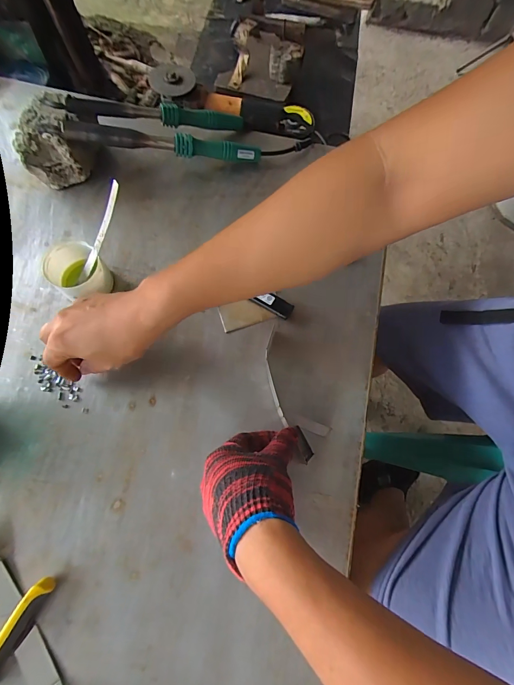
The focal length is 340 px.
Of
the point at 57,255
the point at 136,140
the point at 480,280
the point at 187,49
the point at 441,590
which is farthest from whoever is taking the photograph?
the point at 187,49

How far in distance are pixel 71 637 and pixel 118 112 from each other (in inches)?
24.42

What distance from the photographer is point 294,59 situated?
77.6cm

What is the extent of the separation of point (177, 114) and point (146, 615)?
628mm

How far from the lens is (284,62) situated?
776 millimetres

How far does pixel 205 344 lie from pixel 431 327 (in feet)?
1.22

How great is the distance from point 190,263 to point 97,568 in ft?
1.07

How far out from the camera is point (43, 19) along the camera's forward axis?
1072 mm

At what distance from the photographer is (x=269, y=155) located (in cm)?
52.1

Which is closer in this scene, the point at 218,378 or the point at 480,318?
the point at 218,378

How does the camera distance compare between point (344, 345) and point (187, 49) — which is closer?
point (344, 345)

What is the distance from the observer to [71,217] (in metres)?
0.48

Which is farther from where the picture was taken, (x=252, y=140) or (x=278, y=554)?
(x=252, y=140)

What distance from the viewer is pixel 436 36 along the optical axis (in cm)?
204.9

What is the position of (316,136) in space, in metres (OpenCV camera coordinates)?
(0.132, -0.457, 0.748)

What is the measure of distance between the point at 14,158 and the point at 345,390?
1.916 ft

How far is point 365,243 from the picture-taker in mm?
293

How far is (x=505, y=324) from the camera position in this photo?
1.592 ft

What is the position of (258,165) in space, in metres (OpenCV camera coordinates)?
(0.002, -0.279, 0.528)

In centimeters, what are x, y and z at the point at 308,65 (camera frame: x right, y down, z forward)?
(12.5, -67.6, 82.2)

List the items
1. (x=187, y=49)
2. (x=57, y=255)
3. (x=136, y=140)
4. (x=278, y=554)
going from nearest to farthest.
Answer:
(x=278, y=554) → (x=57, y=255) → (x=136, y=140) → (x=187, y=49)

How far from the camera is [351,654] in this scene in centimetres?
18.8

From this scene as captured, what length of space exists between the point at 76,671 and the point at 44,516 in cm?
14.3
